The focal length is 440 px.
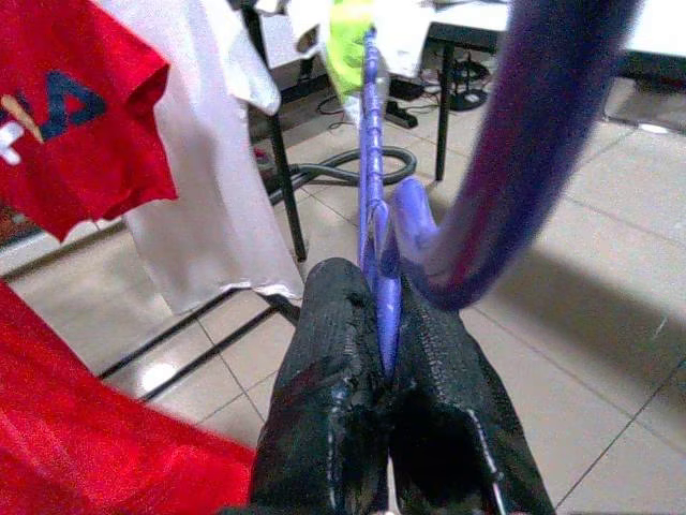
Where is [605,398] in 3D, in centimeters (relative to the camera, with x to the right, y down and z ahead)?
(50.9, 28.4, 83.8)

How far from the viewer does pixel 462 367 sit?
0.198ft

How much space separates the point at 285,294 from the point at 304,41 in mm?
703

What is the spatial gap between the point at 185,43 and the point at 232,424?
0.722 metres

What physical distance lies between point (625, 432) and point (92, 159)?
3.408 feet

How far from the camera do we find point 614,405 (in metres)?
0.826

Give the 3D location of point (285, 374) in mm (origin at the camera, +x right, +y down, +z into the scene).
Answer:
(-8, 18, 63)

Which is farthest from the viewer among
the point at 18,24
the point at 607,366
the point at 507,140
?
the point at 607,366

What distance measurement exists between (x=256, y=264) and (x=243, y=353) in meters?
0.214

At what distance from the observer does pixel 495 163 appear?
5.1 centimetres

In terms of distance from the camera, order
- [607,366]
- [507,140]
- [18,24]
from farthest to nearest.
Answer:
[607,366] → [18,24] → [507,140]

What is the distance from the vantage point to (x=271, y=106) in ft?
2.443

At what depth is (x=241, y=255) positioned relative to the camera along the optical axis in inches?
41.18

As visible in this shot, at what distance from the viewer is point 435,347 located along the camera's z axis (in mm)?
62

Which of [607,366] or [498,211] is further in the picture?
[607,366]

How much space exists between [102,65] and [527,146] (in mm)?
702

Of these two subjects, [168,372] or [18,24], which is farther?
[168,372]

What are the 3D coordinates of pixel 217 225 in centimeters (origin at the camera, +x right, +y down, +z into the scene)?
(-28.3, -6.0, 97.6)

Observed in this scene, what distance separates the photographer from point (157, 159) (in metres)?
0.714

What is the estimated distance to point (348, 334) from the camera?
64 mm

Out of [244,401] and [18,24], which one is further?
[244,401]

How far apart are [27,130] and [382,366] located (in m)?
0.796

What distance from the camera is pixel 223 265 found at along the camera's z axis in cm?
108.5
